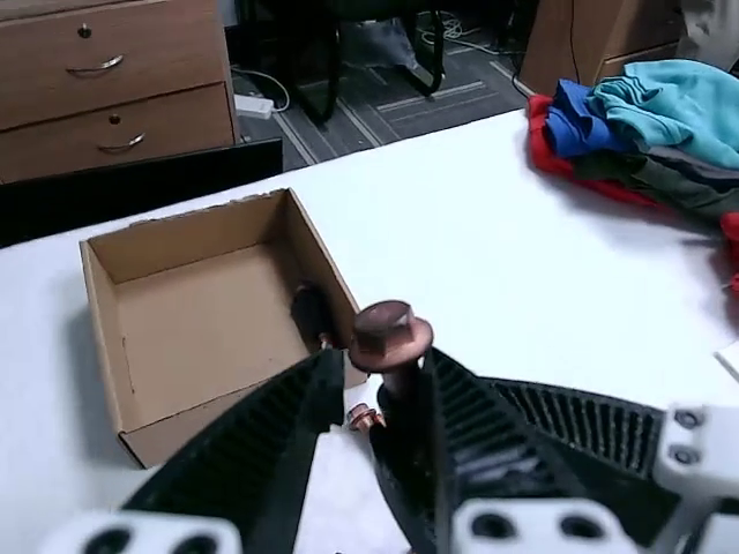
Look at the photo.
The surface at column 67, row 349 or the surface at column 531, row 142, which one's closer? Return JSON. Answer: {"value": "surface at column 67, row 349"}
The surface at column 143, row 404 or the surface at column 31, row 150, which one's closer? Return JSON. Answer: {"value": "surface at column 143, row 404"}
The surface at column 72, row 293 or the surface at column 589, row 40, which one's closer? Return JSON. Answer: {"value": "surface at column 72, row 293"}
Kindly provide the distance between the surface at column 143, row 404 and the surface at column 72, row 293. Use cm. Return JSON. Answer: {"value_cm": 11.9}
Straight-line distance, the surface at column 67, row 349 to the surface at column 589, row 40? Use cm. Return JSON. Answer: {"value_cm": 184.7}
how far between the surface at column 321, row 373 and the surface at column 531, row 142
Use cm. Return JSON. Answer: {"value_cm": 46.4}
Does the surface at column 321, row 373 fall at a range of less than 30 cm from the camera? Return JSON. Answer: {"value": true}
